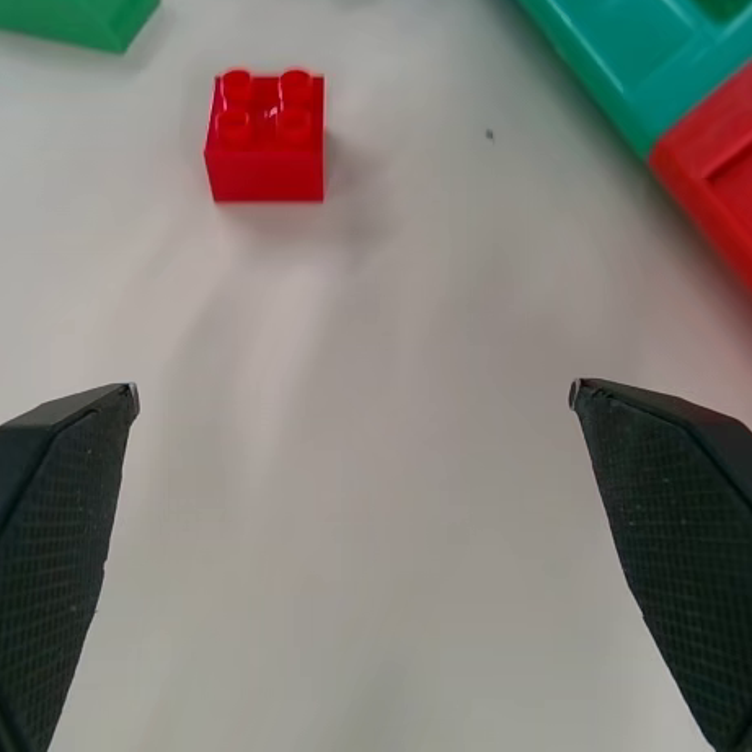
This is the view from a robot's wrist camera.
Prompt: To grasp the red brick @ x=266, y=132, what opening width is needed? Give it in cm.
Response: 3.3 cm

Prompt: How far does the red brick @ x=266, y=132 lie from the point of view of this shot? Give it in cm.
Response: 18.3 cm

